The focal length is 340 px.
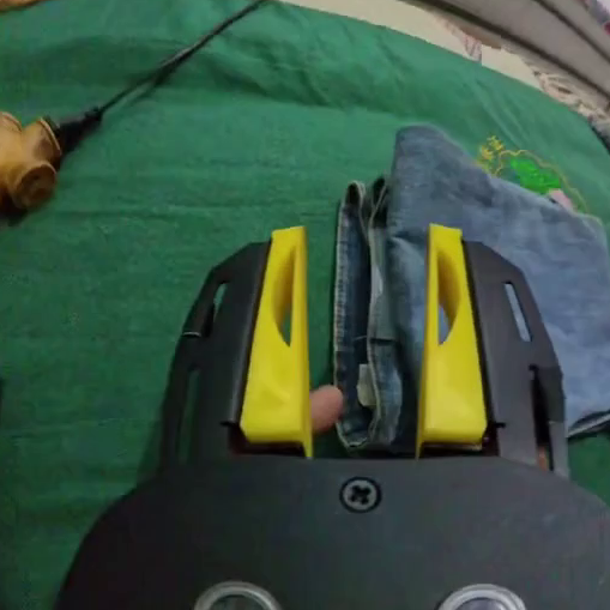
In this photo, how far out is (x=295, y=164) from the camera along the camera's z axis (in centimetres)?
35.1

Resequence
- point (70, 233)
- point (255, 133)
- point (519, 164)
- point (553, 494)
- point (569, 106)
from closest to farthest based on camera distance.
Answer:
point (553, 494) → point (70, 233) → point (255, 133) → point (519, 164) → point (569, 106)

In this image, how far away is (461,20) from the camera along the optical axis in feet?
3.60

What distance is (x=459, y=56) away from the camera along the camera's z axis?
0.55 m

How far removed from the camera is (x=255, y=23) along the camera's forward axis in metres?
0.39

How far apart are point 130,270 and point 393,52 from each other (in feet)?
1.77

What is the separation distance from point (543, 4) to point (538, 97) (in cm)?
114.4

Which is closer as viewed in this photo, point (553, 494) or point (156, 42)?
point (553, 494)

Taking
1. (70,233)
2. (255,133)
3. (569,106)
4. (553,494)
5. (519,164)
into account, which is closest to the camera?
(553,494)

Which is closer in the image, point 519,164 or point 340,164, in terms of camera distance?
point 340,164

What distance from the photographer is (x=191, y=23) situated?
0.35 m

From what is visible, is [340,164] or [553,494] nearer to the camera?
[553,494]

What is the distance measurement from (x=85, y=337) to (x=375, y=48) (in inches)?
22.73

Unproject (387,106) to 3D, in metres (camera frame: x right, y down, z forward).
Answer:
(0.118, -0.298, 0.438)

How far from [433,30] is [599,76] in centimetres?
229.3

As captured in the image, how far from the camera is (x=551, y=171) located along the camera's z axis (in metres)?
0.53

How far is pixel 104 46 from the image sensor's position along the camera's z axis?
311 mm

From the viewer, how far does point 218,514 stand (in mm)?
54

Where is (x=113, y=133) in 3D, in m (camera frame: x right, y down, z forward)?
(-0.213, -0.167, 0.303)

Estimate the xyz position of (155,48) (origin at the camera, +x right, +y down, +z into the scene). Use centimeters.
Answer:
(-20.9, -30.6, 33.0)

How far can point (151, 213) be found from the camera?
0.29 m

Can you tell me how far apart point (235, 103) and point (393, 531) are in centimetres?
43.0

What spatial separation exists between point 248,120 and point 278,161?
71 millimetres
